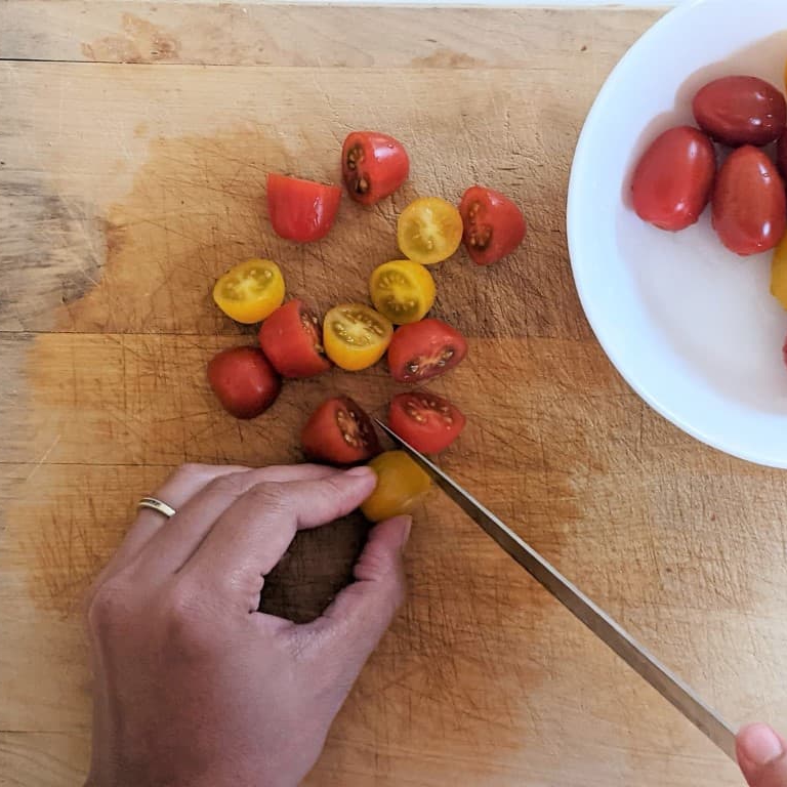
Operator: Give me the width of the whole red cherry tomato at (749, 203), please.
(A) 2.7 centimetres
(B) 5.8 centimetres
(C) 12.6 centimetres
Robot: (A) 2.7 centimetres
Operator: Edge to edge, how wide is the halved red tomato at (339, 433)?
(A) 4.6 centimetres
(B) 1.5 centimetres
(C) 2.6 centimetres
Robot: (C) 2.6 centimetres
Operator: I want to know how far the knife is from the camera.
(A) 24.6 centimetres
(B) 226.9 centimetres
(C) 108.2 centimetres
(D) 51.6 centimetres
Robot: (D) 51.6 centimetres
